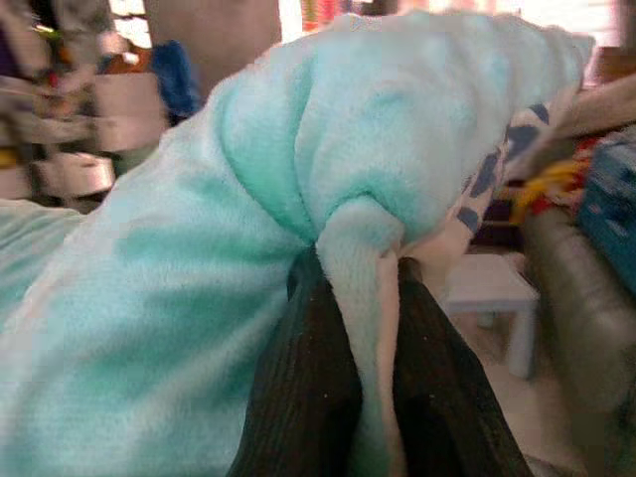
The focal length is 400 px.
closer: the spot at pixel 313,168 or the spot at pixel 596,193:
The spot at pixel 313,168
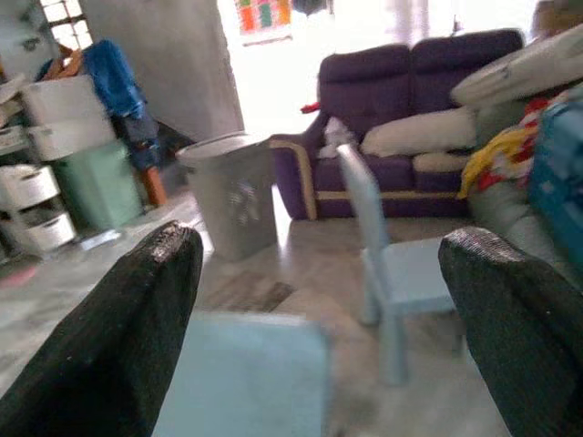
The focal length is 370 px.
closer: the spot at pixel 560,182 or the spot at pixel 551,347:
The spot at pixel 551,347
